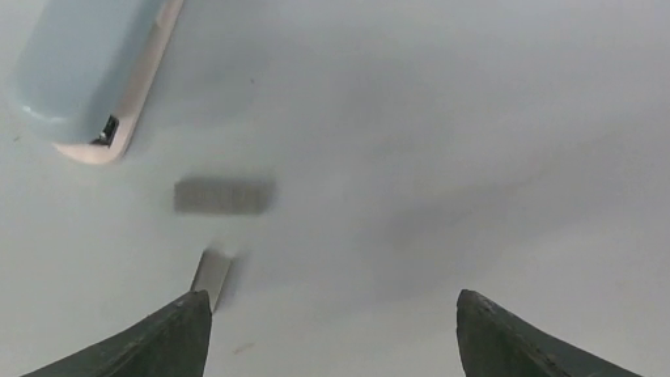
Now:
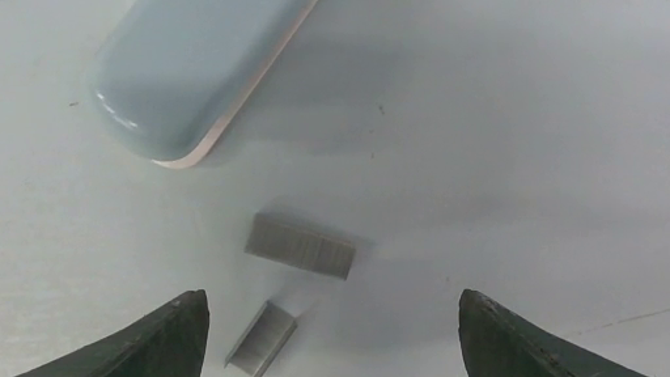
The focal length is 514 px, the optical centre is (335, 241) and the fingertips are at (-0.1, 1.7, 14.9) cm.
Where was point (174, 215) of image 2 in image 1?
[113, 200]
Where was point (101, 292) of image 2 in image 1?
[71, 273]
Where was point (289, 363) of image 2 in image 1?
[237, 296]
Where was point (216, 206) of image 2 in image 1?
[143, 185]
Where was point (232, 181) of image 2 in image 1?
[152, 164]
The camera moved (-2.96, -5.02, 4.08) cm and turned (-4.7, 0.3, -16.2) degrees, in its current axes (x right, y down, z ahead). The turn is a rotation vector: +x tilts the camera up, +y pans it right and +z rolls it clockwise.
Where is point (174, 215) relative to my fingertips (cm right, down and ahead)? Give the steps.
Match in image 1: (113, 200)
Lens distortion: small
With the camera's turn undone = (113, 200) rotated by (4.7, -0.3, 16.2) degrees = (133, 96)
Parallax in y = 96 − 215 = -119 px
Pixels from centre = 96 − 241 = -145 px
Depth = (focal length × move down − pixels from centre × move ahead) / parallax = (514 × (-5.02) − (-145) × 4.08) / (-119) = (-2580.28 − (-591.6)) / (-119) = -1988.68 / (-119) = 16.7 cm
Right of the camera = (x − centre x) × depth / focal length = (174 − 335) × 16.7 / 514 = -5.2 cm
Down from the camera = (y − centre y) × depth / focal length = (215 − 241) × 16.7 / 514 = -0.8 cm
From the fingertips = (right, down, depth) − fingertips = (-5.2, -0.8, 16.7) − (-0.1, 1.7, 14.9) = (-5.1, -2.5, 1.8) cm
If I closed now, would that point be between the fingertips? no
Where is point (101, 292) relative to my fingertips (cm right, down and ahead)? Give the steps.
Match in image 1: (71, 273)
Lens distortion: small
With the camera's turn undone = (71, 273) rotated by (4.7, -0.3, 16.2) degrees = (74, 156)
Parallax in y = 156 − 292 = -136 px
Pixels from centre = 156 − 241 = -85 px
Depth = (focal length × move down − pixels from centre × move ahead) / parallax = (514 × (-5.02) − (-85) × 4.08) / (-136) = (-2580.28 − (-346.8)) / (-136) = -2233.48 / (-136) = 16.4 cm
Right of the camera = (x − centre x) × depth / focal length = (101 − 335) × 16.4 / 514 = -7.5 cm
Down from the camera = (y − centre y) × depth / focal length = (292 − 241) × 16.4 / 514 = 1.6 cm
From the fingertips = (right, down, depth) − fingertips = (-7.5, 1.6, 16.4) − (-0.1, 1.7, 14.9) = (-7.4, -0.1, 1.5) cm
If I closed now, would that point be between the fingertips? no
